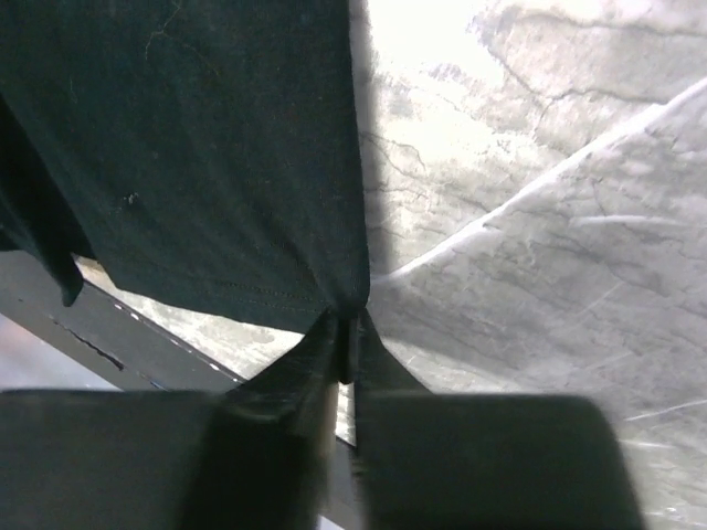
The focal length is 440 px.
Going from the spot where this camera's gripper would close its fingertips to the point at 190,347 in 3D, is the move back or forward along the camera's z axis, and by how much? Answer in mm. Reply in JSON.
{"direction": "forward", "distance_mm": 81}

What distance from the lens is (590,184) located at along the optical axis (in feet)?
0.30

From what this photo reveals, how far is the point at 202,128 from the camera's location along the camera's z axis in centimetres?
12.7

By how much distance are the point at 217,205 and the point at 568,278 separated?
10.9 cm

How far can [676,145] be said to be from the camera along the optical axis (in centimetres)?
8.0

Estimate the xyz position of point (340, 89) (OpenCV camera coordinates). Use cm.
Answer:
(-0.5, -4.0, 10.0)

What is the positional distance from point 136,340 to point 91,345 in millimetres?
58

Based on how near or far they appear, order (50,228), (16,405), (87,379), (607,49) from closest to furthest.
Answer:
(16,405)
(607,49)
(50,228)
(87,379)

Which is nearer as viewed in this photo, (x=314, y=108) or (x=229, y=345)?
(x=314, y=108)

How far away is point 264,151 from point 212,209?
0.122ft

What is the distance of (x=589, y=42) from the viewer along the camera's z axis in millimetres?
76

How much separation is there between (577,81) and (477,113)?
20mm

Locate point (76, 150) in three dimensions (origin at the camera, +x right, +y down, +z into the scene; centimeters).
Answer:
(-10.8, -4.2, 16.3)

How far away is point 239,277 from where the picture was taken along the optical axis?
166 millimetres

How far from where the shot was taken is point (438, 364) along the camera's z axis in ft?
0.49

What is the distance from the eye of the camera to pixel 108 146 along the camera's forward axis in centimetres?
15.3

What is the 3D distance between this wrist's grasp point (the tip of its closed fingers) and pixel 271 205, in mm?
45

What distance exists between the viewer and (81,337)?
0.28 metres

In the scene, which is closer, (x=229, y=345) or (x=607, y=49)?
(x=607, y=49)

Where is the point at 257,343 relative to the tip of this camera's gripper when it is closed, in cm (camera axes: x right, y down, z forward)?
(-4.2, 1.8, 4.8)

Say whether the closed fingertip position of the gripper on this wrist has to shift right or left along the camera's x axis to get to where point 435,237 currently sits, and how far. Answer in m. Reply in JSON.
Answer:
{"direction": "right", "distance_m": 0.025}

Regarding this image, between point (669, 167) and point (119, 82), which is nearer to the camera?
point (669, 167)

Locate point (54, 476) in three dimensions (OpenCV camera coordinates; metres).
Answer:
(-0.022, 0.015, 0.030)

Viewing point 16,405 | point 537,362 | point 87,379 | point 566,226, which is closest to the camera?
point 16,405

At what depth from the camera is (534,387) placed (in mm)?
137
